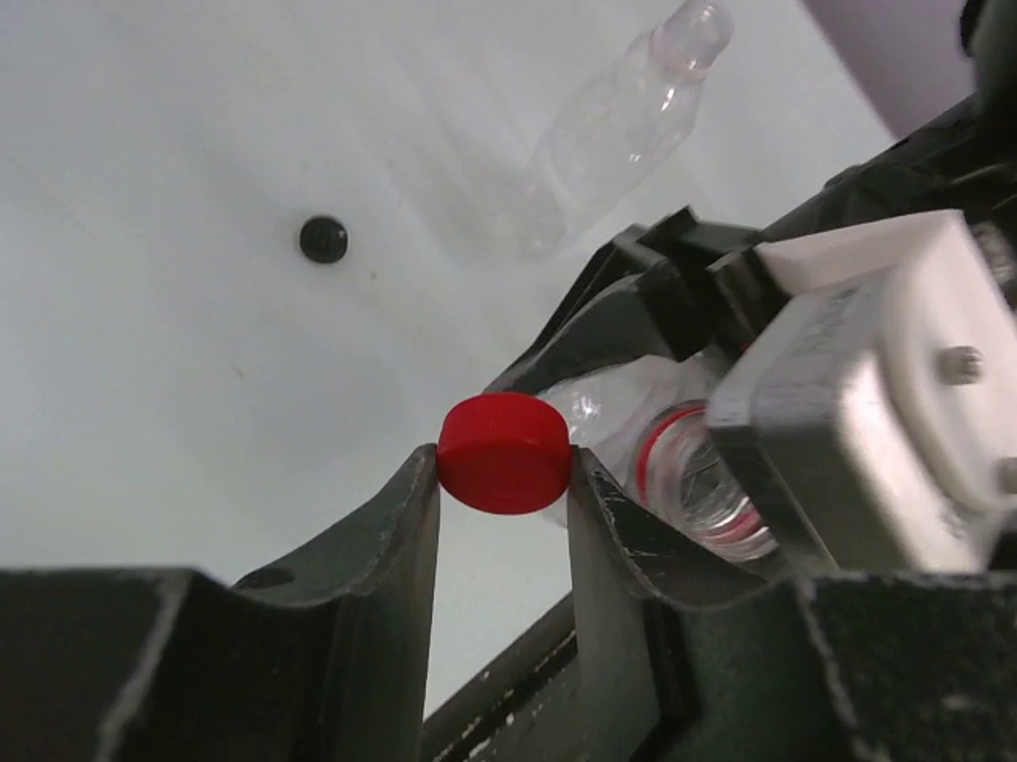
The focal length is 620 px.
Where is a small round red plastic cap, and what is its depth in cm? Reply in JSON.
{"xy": [502, 443], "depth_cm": 13.4}
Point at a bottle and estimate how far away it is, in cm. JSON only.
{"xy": [623, 123], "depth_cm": 31.3}
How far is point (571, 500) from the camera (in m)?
0.14
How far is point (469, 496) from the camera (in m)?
0.15
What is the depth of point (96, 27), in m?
0.39
